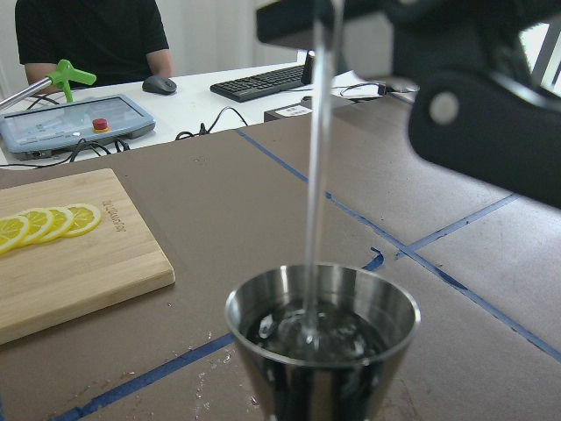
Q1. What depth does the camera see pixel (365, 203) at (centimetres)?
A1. around 53.9cm

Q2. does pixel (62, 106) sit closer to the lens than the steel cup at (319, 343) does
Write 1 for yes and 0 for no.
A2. 0

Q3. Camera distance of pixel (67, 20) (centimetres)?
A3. around 128.5cm

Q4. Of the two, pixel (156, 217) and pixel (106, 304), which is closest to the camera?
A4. pixel (106, 304)

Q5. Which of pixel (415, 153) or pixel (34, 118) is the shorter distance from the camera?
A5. pixel (415, 153)

